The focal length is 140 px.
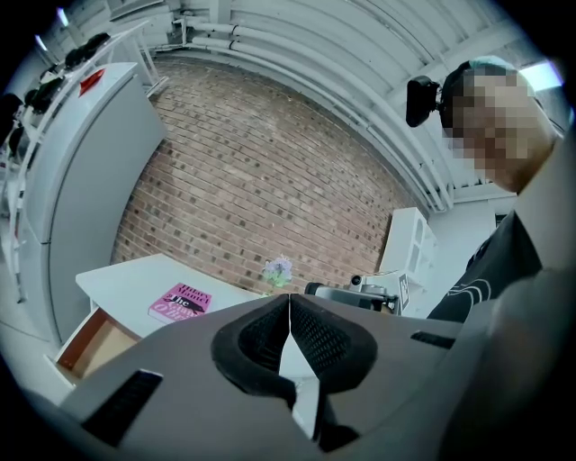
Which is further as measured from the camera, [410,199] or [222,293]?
[410,199]

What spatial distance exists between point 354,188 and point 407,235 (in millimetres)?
723

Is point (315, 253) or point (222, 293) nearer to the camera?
point (222, 293)

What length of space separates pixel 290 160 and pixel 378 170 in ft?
3.72

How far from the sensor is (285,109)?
1029mm

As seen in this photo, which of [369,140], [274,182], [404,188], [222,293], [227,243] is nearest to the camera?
[222,293]

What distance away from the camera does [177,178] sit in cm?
77.1

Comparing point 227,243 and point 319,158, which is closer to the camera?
point 227,243

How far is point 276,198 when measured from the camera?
994mm

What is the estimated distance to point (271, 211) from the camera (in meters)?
0.98

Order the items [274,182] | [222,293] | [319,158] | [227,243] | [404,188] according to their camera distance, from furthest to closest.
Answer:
[404,188], [319,158], [274,182], [227,243], [222,293]

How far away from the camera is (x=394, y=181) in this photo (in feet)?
4.91

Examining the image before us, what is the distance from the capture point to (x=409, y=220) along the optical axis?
1136 millimetres

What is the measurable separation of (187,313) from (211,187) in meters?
0.78

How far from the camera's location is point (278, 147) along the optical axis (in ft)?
3.29

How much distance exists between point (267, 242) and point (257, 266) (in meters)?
0.18

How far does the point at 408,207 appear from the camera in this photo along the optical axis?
159.0 cm

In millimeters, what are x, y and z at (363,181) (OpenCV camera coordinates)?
(785, -512, 1284)

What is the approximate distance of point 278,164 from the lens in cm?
100.1

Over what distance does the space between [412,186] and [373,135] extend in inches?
46.15

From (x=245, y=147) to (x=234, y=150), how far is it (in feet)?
0.29

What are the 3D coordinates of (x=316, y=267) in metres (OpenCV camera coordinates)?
(0.230, 0.315, 1.090)

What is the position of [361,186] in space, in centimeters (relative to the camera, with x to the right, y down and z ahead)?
(75.0, -44.5, 127.1)
